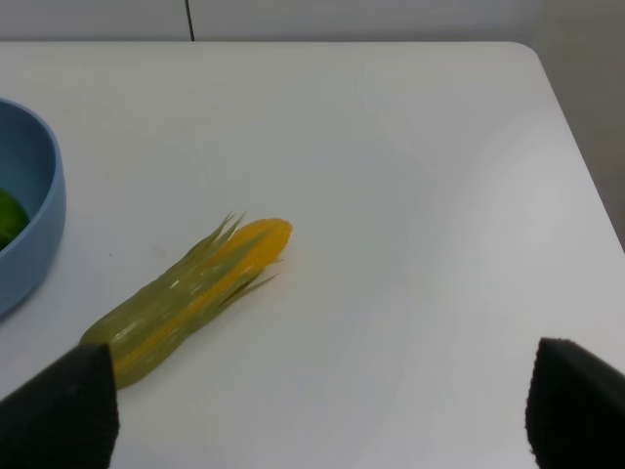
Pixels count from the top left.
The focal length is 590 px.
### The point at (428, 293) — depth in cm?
46.9 cm

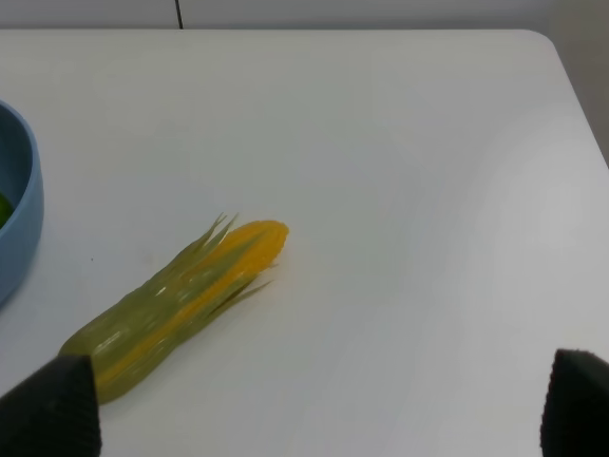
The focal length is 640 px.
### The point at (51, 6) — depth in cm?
68.6 cm

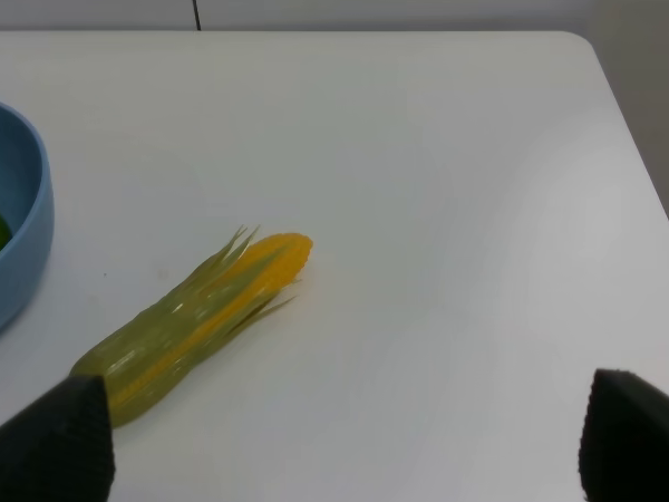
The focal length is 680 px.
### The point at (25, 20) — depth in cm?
69.1 cm

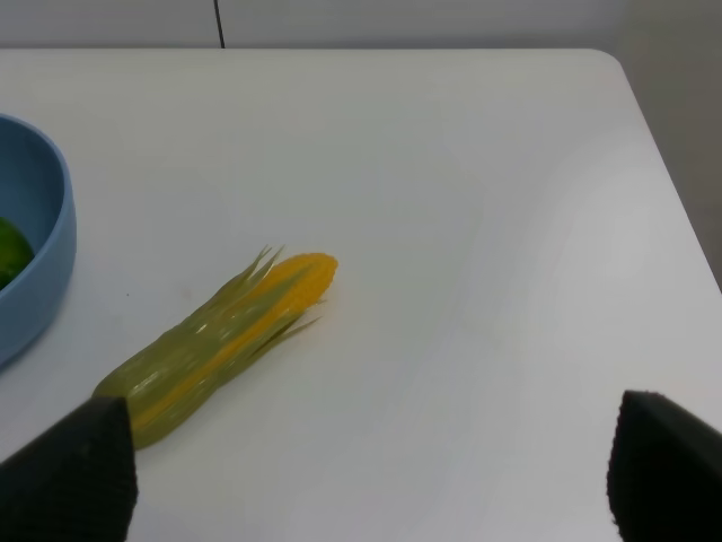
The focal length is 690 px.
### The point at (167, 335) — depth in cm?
42.3 cm

